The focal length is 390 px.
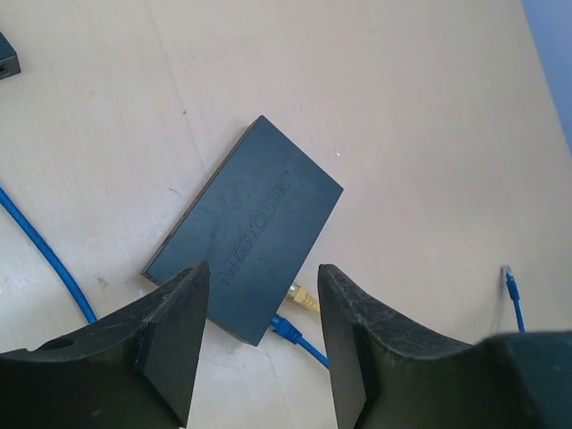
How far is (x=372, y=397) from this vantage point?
66 mm

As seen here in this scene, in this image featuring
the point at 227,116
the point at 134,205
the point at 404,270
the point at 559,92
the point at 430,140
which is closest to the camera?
the point at 134,205

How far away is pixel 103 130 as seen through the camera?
280 millimetres

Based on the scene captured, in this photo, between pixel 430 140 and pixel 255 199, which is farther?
pixel 430 140

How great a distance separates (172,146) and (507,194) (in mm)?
442

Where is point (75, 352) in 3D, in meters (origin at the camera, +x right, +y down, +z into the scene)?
(-0.037, 0.024, 0.065)

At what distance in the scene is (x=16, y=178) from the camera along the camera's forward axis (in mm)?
248

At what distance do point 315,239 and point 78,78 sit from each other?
8.57 inches

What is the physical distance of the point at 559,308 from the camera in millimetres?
534

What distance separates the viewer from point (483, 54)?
0.544m

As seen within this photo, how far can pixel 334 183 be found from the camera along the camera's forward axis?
0.344m

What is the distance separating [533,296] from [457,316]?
15.5 cm

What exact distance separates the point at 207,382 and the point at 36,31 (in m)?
0.282

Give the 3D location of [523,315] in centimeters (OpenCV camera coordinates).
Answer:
(30.5, 13.0, 49.0)

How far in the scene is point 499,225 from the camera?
497mm

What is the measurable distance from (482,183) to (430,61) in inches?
6.54

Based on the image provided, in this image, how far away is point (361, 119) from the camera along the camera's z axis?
0.409 m

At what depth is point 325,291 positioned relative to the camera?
12.7cm

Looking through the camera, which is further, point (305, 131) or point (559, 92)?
point (559, 92)

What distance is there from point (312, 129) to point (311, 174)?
0.063m

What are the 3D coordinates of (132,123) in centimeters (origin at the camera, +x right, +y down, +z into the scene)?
(-11.7, -6.9, 29.2)

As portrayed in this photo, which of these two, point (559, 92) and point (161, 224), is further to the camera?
point (559, 92)

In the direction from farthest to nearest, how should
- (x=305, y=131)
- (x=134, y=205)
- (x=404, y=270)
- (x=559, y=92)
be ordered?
(x=559, y=92), (x=404, y=270), (x=305, y=131), (x=134, y=205)
